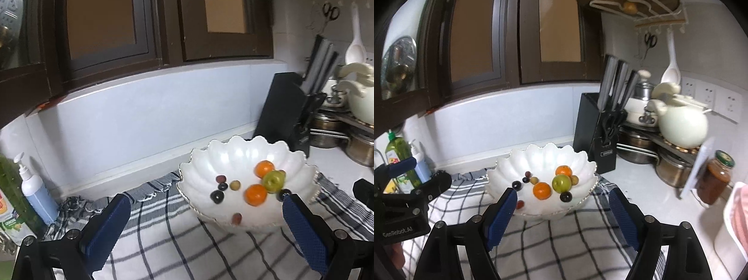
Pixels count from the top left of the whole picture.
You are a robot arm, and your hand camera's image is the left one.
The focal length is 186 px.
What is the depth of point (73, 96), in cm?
30.9
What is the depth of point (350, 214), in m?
0.281
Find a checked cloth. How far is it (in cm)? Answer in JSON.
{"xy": [197, 263], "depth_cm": 25.4}
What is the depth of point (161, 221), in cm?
33.8
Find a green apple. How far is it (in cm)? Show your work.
Position in the image: (274, 181)
Edge pixels: (271, 193), (274, 169)
Size in the image = √((274 − 271)² + (193 − 169)²) = 24 px
Real size ≈ 4.9 cm
Distance = focal length × real size ÷ size in the image = 186 × 4.9 ÷ 24 = 38.0 cm
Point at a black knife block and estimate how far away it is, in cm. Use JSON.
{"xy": [287, 110], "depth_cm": 41.0}
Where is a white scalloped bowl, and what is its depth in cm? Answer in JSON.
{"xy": [239, 155], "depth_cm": 47.0}
